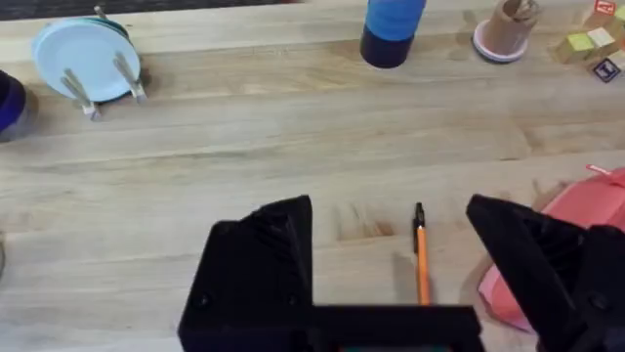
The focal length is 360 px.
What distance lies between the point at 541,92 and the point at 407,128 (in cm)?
21.5

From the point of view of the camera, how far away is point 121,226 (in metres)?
0.445

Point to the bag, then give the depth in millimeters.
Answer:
(593, 203), 385 millimeters

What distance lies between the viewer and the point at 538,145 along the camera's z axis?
494 millimetres

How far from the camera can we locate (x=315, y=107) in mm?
517

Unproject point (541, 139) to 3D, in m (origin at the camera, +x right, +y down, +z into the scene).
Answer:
(0.324, -0.056, 0.497)

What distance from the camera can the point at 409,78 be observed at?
53.8cm

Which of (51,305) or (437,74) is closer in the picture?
(51,305)

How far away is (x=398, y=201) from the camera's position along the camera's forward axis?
461 millimetres

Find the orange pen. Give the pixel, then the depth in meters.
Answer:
(420, 253), 0.427 meters

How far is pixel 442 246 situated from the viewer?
0.439 m

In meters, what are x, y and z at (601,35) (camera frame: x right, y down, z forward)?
(0.437, -0.215, 0.533)

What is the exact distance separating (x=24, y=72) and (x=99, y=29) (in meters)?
0.205

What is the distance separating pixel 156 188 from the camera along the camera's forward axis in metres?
0.466

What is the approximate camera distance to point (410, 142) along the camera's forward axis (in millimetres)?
495

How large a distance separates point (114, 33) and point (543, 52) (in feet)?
2.041

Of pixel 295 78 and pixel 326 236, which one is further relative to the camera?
pixel 295 78

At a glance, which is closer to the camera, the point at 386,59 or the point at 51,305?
the point at 51,305

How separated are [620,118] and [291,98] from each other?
475 millimetres
